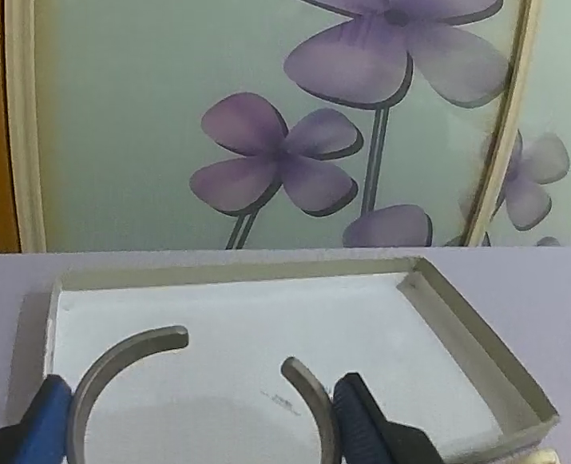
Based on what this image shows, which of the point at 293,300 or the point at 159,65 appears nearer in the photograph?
the point at 293,300

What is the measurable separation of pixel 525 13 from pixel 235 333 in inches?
31.24

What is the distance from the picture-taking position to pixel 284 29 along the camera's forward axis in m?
0.670

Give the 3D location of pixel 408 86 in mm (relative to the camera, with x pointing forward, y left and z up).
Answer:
(771, -208, 239)

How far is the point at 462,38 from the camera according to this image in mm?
755

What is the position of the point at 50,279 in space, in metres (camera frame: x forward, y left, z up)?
(0.346, 0.180, -0.036)

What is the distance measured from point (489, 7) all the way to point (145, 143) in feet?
2.051

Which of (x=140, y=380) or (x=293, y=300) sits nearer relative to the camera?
(x=140, y=380)

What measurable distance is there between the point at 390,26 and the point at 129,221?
1.690 ft

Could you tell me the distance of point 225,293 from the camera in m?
0.357

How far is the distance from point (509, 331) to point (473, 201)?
0.597 metres

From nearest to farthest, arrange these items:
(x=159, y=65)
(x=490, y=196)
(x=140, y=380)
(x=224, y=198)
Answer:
(x=140, y=380)
(x=159, y=65)
(x=224, y=198)
(x=490, y=196)

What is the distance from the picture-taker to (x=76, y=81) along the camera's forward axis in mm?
615

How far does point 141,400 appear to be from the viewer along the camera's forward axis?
261 millimetres

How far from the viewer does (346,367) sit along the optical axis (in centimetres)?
31.8

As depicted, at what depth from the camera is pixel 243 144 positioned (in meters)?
0.741

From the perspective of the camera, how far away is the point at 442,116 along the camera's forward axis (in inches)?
32.25

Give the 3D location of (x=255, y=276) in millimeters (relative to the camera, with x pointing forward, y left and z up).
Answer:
(367, 23, -33)

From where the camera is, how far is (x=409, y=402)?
0.973 feet

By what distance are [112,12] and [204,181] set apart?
0.295m

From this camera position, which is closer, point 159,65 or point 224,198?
point 159,65

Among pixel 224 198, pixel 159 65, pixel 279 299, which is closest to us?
pixel 279 299
